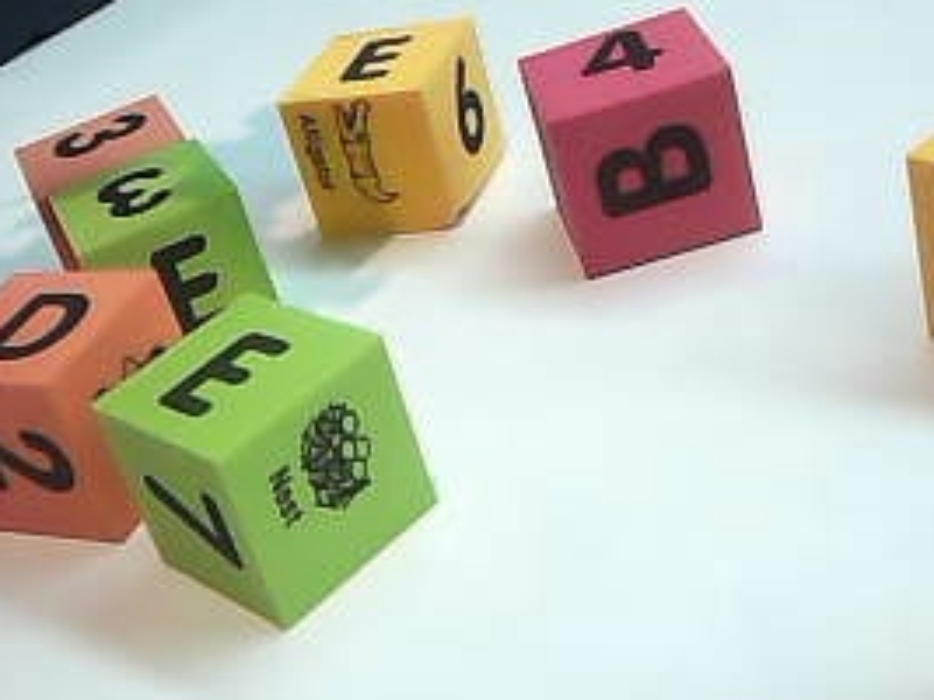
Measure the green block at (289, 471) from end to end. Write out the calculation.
Physical span ≈ 6.8 cm
Opposite edges: (191, 333), (355, 564)
Apparent span = sqrt((355 - 191)^2 + (564 - 333)^2) = 283 px
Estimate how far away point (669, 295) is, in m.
0.430
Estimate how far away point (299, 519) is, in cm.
35.4
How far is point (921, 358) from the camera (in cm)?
37.5
